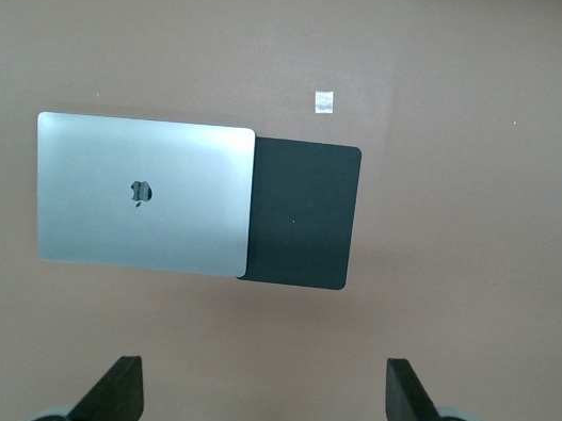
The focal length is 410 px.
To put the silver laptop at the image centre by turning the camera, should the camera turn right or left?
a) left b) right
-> a
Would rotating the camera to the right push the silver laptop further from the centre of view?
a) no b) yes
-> b
